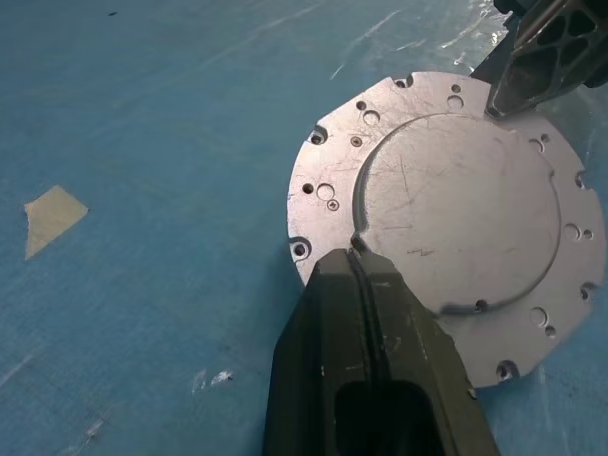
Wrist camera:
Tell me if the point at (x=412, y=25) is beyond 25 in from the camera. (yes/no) no
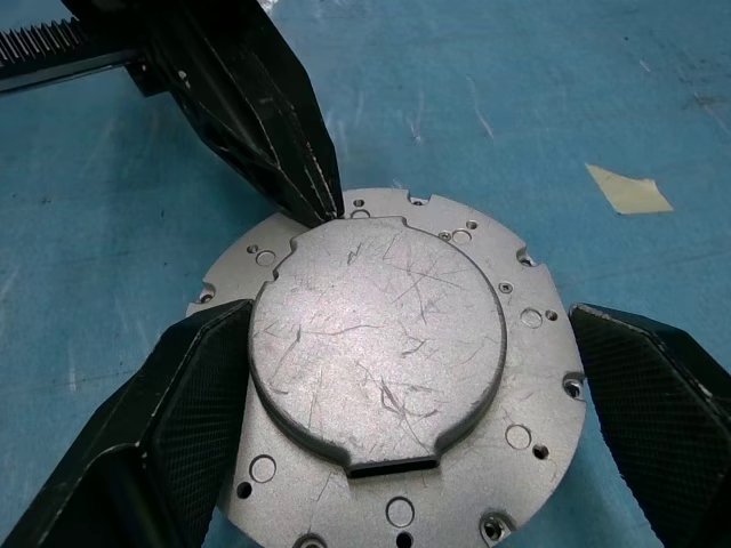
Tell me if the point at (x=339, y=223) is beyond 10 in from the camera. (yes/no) no
